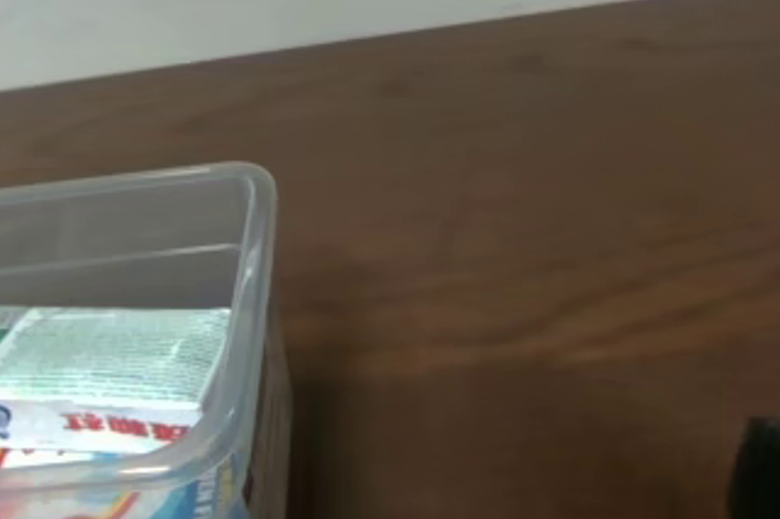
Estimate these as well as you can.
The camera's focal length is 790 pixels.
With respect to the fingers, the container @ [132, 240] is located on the left.
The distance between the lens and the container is 30 centimetres.
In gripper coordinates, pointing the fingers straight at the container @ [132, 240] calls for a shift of 8 centimetres left and 7 centimetres down.
